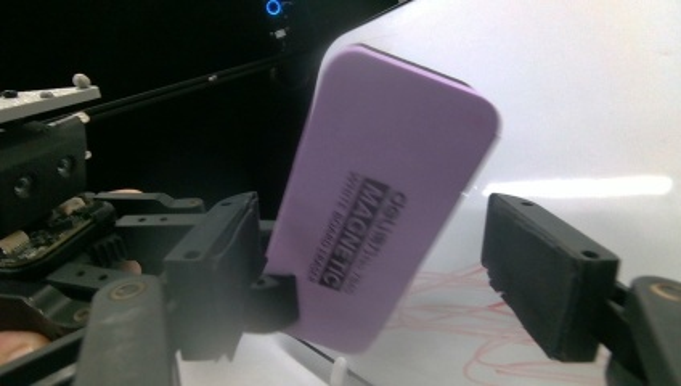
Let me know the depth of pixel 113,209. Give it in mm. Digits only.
163
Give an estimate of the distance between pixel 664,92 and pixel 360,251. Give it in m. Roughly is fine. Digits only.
0.15
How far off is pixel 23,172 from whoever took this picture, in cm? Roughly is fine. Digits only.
14
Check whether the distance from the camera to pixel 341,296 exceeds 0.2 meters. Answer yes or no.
no
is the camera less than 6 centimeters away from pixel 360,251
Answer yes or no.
no
